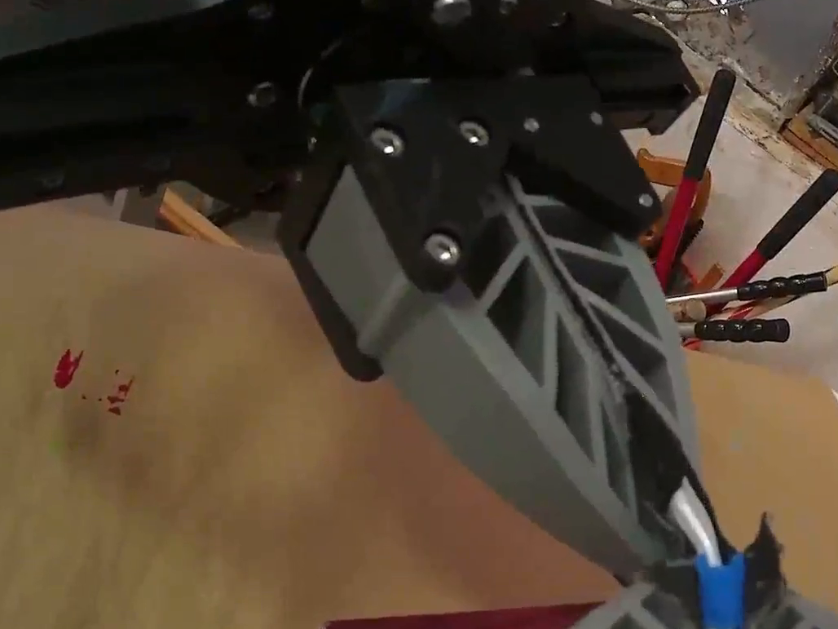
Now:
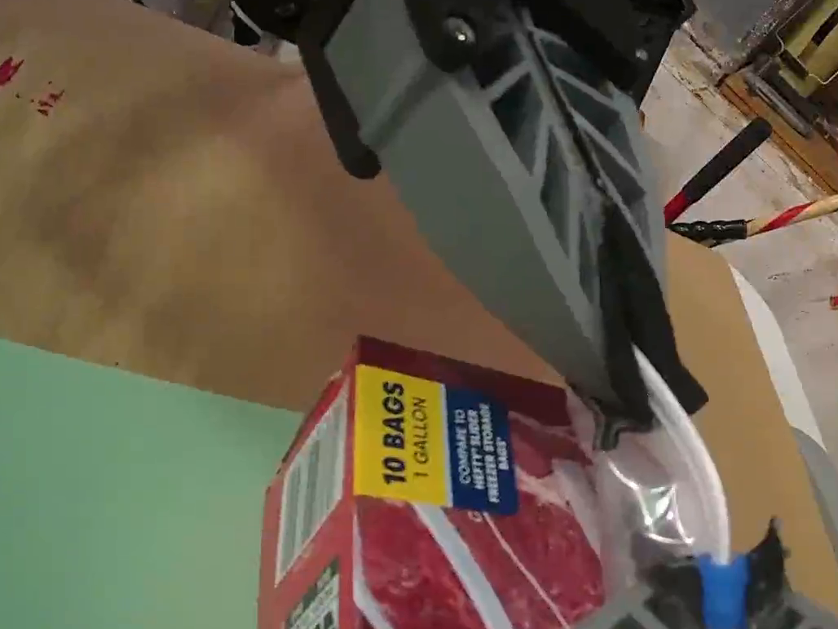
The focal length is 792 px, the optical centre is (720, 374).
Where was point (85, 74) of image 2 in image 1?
[155, 349]
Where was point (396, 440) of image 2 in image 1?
moved
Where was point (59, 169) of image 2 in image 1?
[146, 477]
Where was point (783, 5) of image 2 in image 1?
out of view
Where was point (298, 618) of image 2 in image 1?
out of view
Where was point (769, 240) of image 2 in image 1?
out of view
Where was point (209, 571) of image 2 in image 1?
out of view
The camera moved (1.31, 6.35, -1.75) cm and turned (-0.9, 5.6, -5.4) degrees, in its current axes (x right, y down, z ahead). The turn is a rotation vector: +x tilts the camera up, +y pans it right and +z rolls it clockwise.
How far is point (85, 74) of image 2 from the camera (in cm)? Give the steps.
In image 1: (155, 349)
Lens distortion: too large to triangulate
Estimated depth: about 20.9 cm
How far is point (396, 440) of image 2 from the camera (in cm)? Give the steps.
In image 1: it moved, so can't triangulate
Estimated depth: about 14.7 cm
